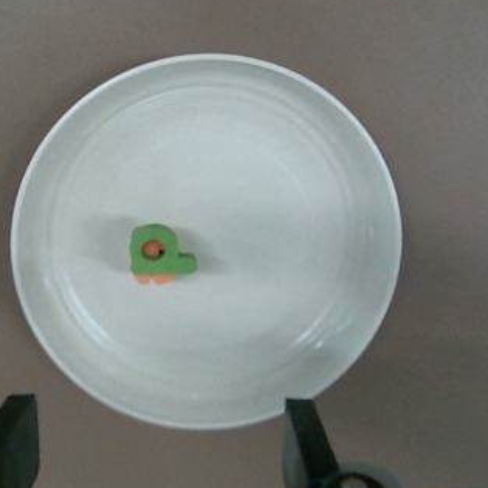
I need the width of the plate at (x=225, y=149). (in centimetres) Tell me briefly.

The real width of the plate at (x=225, y=149) is roughly 19.7 centimetres.

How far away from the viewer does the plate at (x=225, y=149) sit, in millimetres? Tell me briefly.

From the lens, the plate at (x=225, y=149) is about 316 millimetres away.

